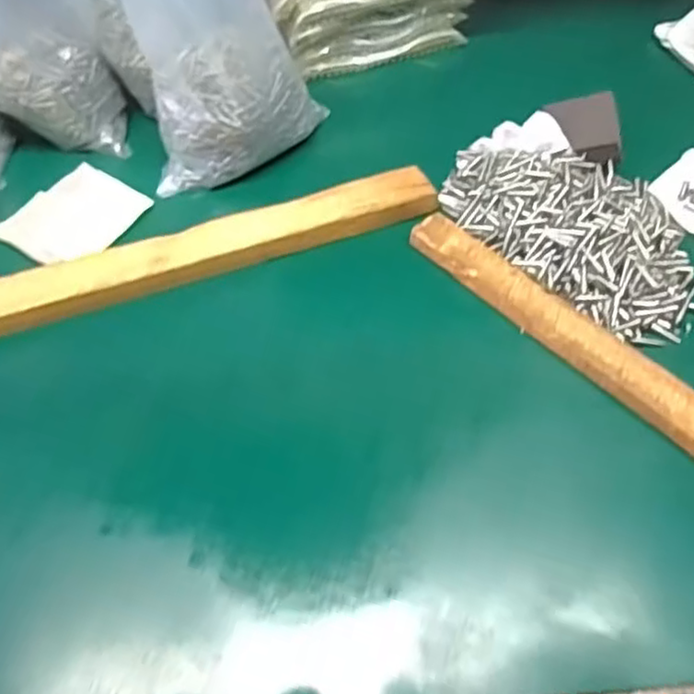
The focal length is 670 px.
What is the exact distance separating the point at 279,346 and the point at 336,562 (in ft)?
0.543

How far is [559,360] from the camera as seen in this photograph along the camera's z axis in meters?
0.505

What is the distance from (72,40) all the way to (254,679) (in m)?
0.555

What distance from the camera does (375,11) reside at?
0.639m

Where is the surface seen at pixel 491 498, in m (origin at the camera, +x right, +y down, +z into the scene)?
(0.095, 0.100, 0.457)

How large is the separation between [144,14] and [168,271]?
205 mm

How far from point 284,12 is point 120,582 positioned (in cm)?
50.4

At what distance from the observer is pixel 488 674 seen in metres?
0.387

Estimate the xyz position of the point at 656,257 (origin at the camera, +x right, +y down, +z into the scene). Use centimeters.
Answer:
(23.6, -6.9, 52.8)

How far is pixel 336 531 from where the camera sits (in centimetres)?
43.7

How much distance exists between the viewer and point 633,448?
46.4cm

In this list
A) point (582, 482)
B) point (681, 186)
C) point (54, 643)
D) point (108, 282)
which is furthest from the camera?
point (681, 186)

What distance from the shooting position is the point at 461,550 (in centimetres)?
43.6

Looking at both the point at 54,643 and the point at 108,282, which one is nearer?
the point at 54,643

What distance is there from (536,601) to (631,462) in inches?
4.53

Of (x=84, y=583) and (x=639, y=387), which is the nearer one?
(x=84, y=583)

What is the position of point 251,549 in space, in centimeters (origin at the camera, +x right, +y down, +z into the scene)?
(-6.1, 12.8, 42.6)

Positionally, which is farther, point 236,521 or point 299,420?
point 299,420

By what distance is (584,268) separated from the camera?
0.512 m

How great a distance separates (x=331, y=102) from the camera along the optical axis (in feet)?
2.318

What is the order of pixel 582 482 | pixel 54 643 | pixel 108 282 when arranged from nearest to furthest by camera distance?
pixel 54 643 → pixel 582 482 → pixel 108 282

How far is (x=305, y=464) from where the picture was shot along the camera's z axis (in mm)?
459

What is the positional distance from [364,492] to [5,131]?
1.535 feet
